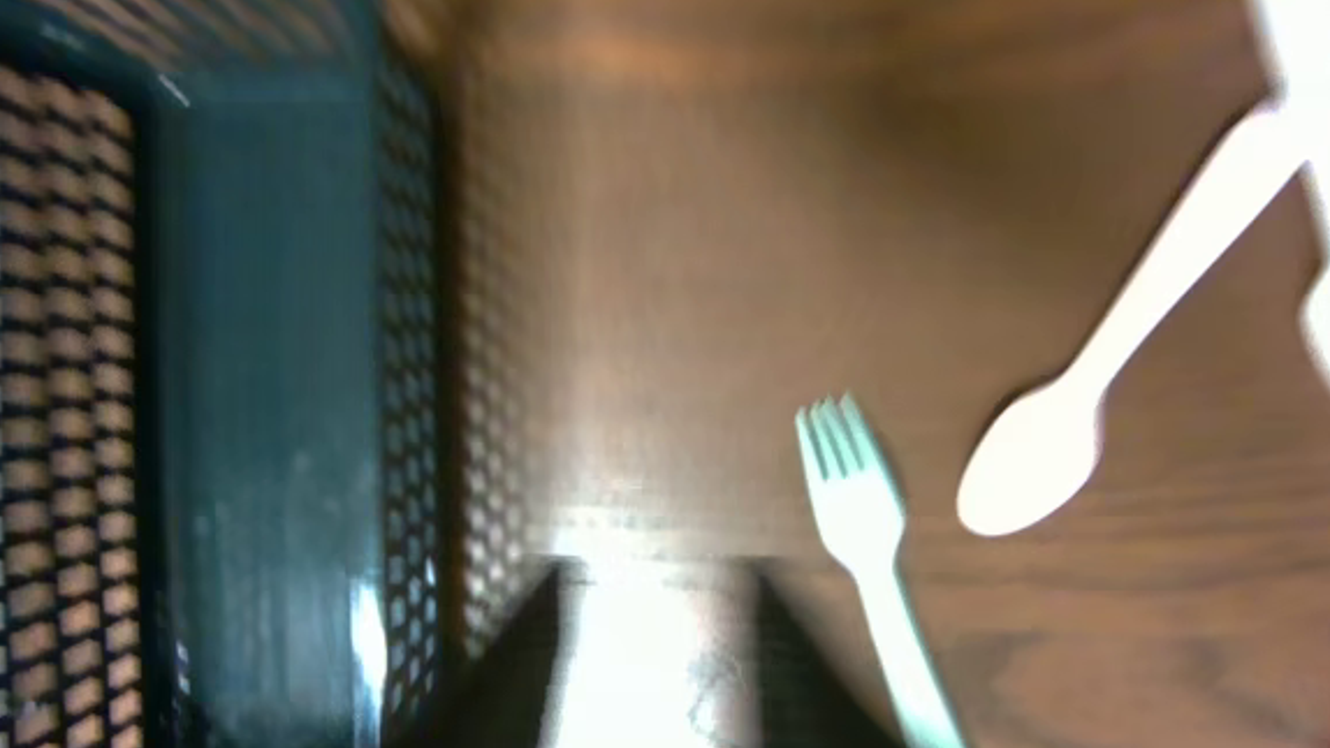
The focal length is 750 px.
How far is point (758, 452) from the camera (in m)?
0.250
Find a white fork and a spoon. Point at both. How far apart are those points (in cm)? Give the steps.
White fork: at (849, 478), depth ≈ 24.7 cm
Spoon: at (1034, 459), depth ≈ 24.1 cm
Difference in the image plane ≈ 5.9 cm
Depth difference = 24.7 − 24.1 = 0.6 cm
Distance = √(difference in the image plane² + depth difference²) = √(5.9² + 0.6²) = 5.9 cm
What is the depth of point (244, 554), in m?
0.265
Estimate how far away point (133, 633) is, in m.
0.264
